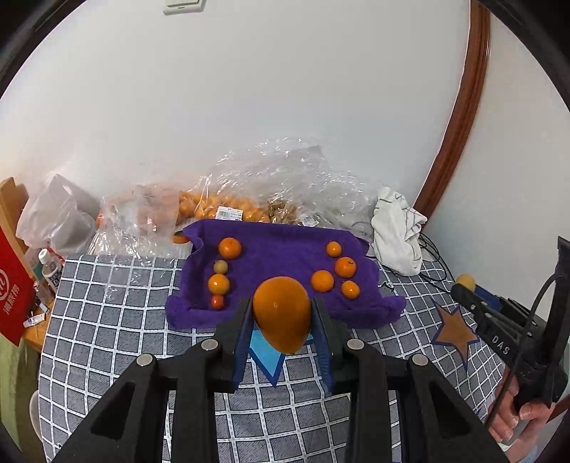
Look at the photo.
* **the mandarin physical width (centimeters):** 4.3
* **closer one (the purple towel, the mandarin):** mandarin
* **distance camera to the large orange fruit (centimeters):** 10.4
